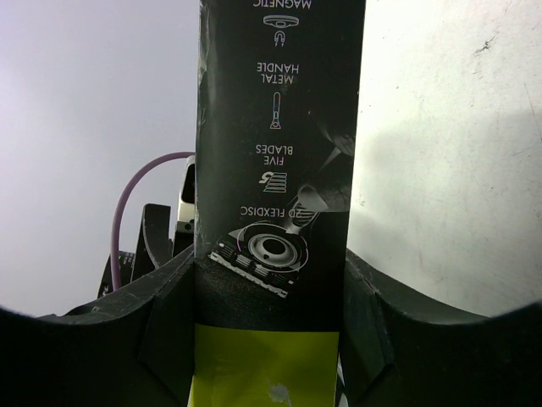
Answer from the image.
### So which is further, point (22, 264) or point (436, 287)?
Point (22, 264).

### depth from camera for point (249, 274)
11.1 centimeters.

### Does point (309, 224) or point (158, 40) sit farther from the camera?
Point (158, 40).

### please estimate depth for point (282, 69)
10.6 centimeters.

